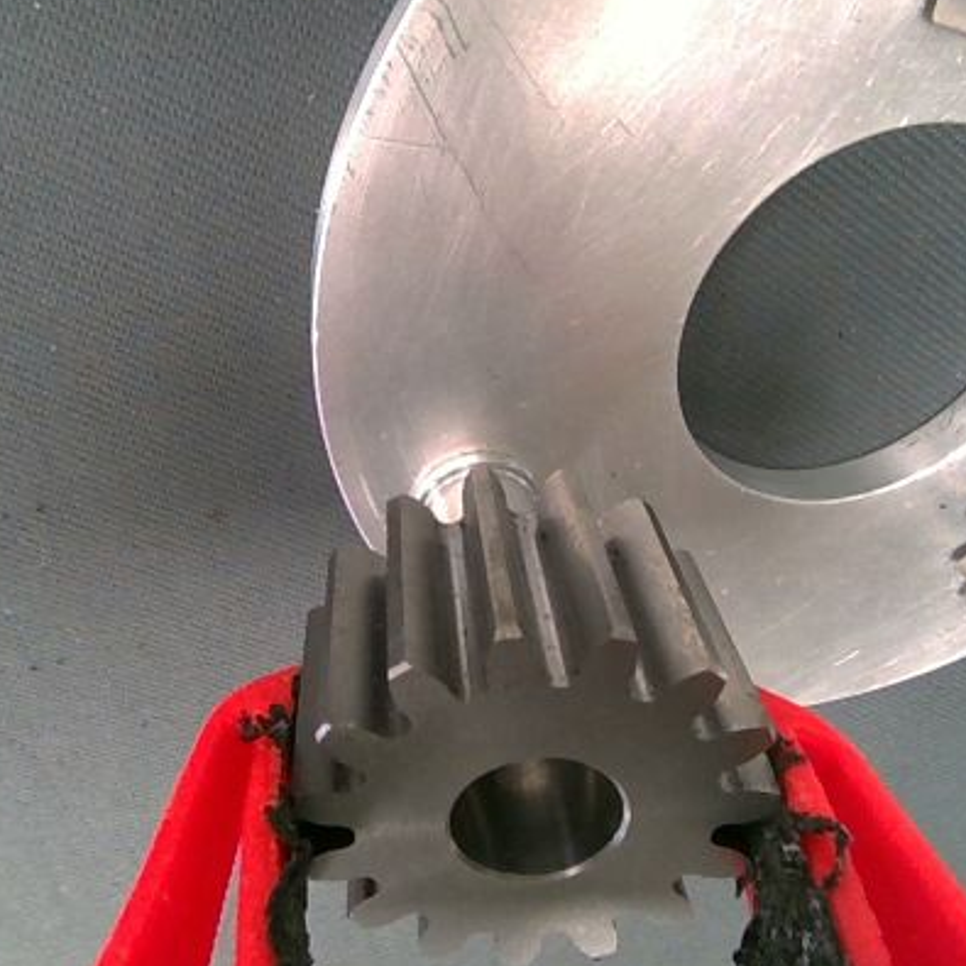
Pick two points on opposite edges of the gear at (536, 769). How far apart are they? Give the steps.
Actual size ≈ 4.6 cm
Endpoints: (520, 965), (561, 478)
Size in the image = √((561 − 520)² + (965 − 478)²) = 489 px
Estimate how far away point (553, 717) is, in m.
0.075
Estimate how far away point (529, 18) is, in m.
0.096
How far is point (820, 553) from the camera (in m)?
0.141
